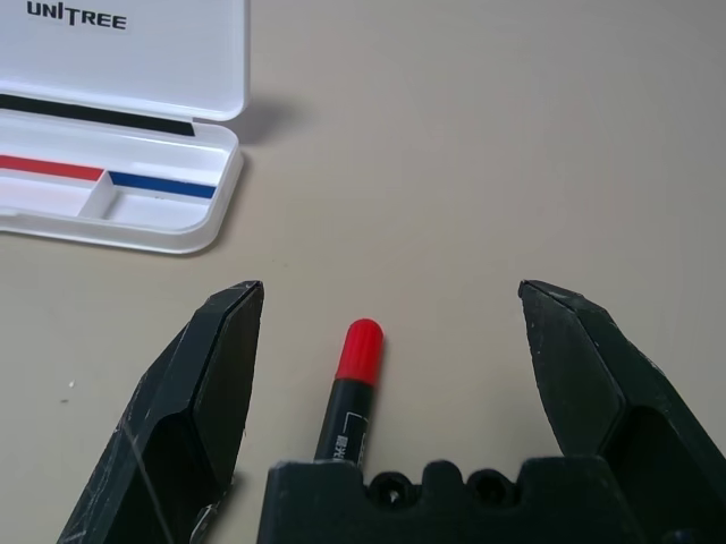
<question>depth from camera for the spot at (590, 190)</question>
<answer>The depth is 0.287 metres.</answer>
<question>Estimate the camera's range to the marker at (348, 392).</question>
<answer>The marker at (348, 392) sits about 0.178 metres away.</answer>
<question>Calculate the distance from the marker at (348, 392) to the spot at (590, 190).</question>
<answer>Best guess: 0.214 metres.</answer>
